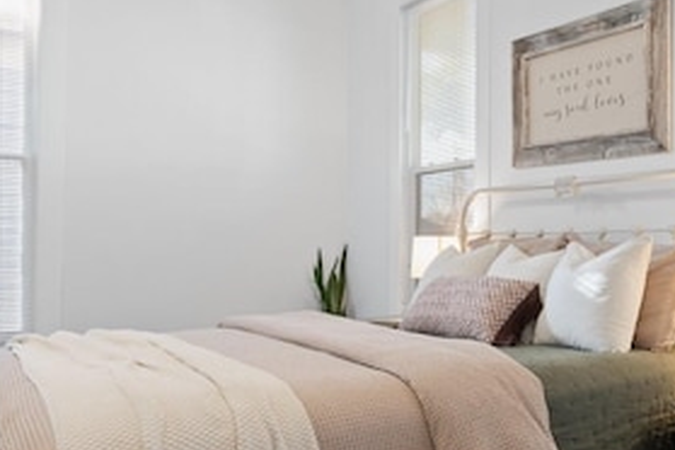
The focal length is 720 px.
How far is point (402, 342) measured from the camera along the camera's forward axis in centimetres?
217

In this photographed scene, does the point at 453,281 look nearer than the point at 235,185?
Yes

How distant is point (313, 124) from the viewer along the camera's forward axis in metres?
4.91

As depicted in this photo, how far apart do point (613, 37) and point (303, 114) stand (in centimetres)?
237

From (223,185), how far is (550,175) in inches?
84.4

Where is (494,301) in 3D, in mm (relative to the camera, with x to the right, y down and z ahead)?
(574, 276, 2525)

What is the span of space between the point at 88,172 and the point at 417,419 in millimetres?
3108

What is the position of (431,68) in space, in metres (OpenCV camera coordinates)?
(0.58, -0.90, 4.27)

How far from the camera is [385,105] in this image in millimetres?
4577

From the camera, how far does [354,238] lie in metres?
4.84

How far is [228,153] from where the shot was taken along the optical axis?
183 inches

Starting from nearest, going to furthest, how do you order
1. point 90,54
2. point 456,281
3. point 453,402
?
point 453,402 → point 456,281 → point 90,54

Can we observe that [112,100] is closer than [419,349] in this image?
No

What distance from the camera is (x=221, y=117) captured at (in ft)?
15.3

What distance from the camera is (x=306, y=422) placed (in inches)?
59.7

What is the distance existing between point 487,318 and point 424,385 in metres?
0.84

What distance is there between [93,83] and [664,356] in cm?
339

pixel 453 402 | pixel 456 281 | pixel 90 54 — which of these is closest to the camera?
pixel 453 402

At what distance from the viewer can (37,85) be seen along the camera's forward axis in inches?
167

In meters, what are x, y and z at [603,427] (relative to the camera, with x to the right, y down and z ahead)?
(0.79, 0.60, 1.98)

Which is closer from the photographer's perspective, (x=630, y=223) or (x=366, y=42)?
(x=630, y=223)

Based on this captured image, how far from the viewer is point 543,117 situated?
3287 millimetres

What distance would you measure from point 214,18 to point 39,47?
0.97 metres
